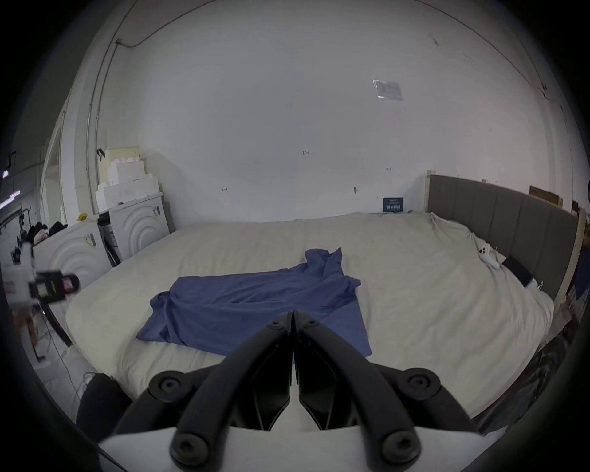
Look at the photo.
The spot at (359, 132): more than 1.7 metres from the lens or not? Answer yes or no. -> No.
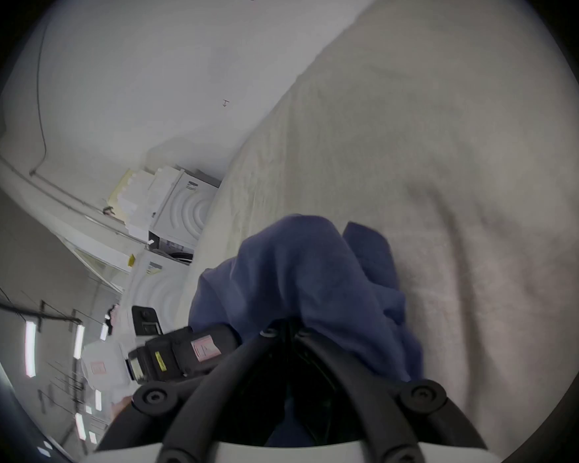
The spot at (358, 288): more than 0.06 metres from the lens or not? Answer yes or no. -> Yes.
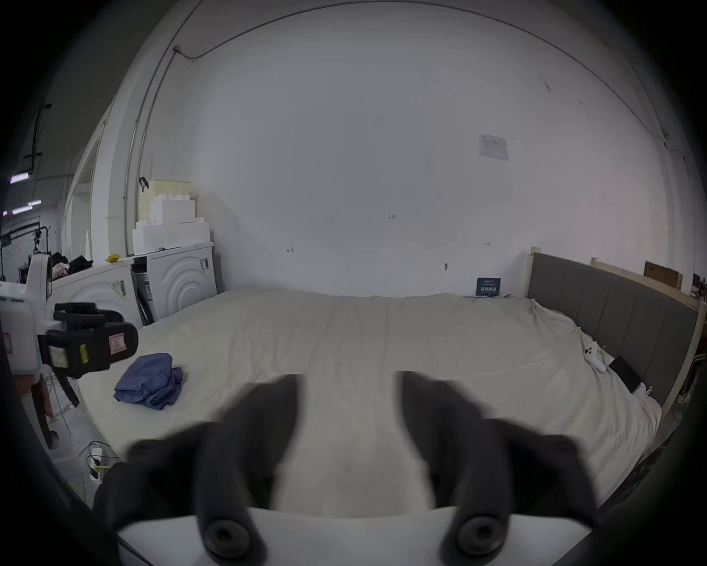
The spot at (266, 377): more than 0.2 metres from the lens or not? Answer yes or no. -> Yes.
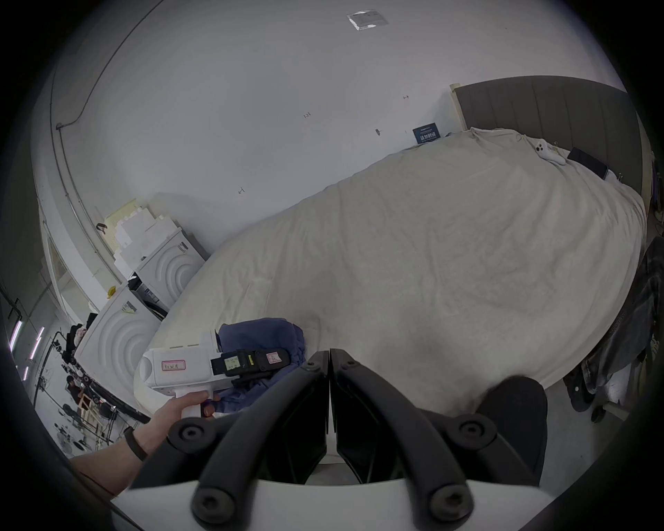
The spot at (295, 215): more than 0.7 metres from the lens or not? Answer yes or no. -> Yes.
